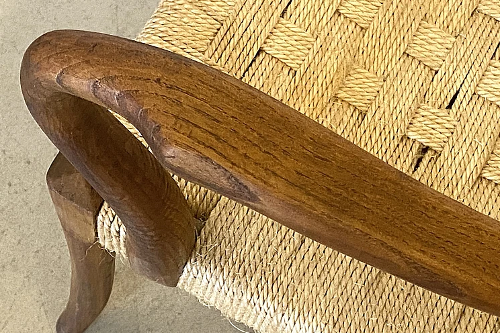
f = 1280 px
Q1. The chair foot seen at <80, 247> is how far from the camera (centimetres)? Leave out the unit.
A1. 107.2

